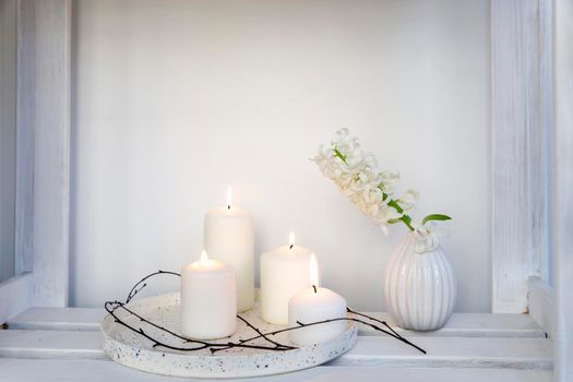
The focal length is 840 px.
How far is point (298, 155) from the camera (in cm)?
118.7
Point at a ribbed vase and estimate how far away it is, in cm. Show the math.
Position in the image: (419, 286)
Edge pixels: (408, 235), (428, 330)
Apparent size = √((428 − 408)² + (330 − 235)²) = 97 px
Real size ≈ 11.9 cm
Distance from the camera = focal length × real size / apparent size = 840 × 11.9 / 97 = 103.1 cm
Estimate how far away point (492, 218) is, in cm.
113.9
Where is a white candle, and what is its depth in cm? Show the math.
Position in the image: (234, 246)
Edge pixels: (228, 188), (250, 308)
Apparent size = √((250 − 228)² + (308 − 188)²) = 122 px
Real size ≈ 15.9 cm
Distance from the camera = focal length × real size / apparent size = 840 × 15.9 / 122 = 109.5 cm
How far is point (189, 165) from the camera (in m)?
1.197
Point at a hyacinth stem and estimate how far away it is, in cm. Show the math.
Position in the image: (384, 198)
Edge pixels: (333, 147), (414, 228)
Apparent size = √((414 − 333)² + (228 − 147)²) = 115 px
Real size ≈ 14.2 cm
Distance from the camera = focal length × real size / apparent size = 840 × 14.2 / 115 = 103.7 cm
